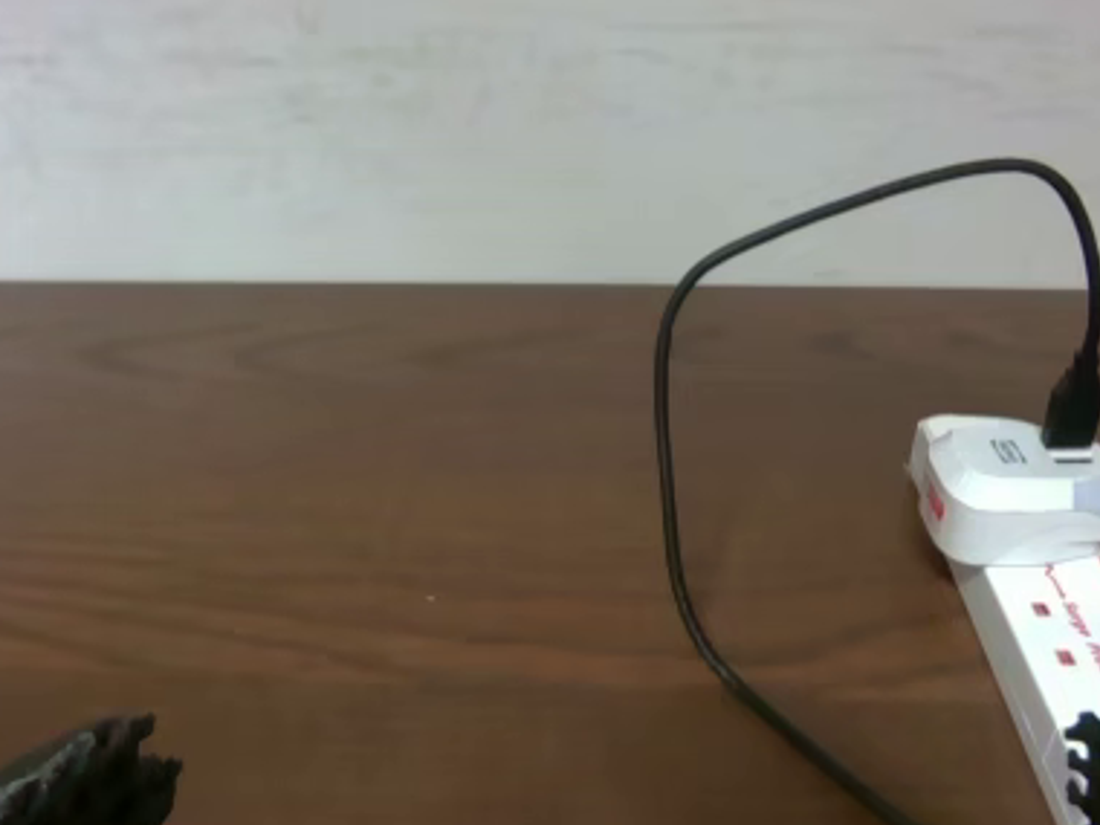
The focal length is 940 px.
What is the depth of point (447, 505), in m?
0.409
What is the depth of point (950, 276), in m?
0.589
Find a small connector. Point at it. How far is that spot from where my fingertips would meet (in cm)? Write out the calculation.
Where the fingertips would meet: pixel (594, 803), depth ~ 9.5 cm
Small connector: pixel (1078, 400), depth ~ 32.9 cm
Forward = object depth - fingertip depth = 32.9 - 9.5 = 23.4 cm
Right of the fingertips ~ 17.0 cm
Down from the fingertips ~ -5.5 cm
Total distance = sqrt(forward**2 + right**2 + down**2) = sqrt(23.4**2 + 17.0**2 + (-5.5)**2) = 29.4 cm
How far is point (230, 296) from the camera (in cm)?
61.5
